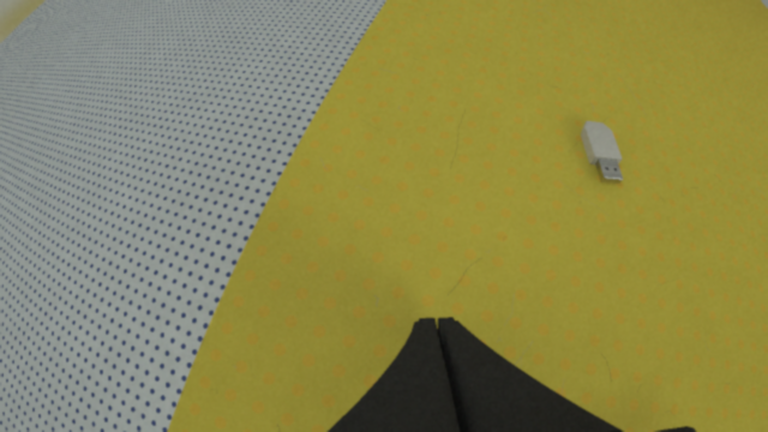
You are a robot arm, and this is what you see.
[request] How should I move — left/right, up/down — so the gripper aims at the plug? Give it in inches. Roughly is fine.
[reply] 4 inches to the right / 2 inches up
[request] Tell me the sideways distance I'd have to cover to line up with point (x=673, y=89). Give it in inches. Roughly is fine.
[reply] 8 inches to the right
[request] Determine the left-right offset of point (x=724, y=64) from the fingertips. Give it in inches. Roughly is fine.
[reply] 12 inches to the right
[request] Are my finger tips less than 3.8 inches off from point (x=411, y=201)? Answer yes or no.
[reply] yes
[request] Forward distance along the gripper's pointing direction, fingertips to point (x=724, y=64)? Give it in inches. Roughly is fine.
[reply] roughly 6 inches
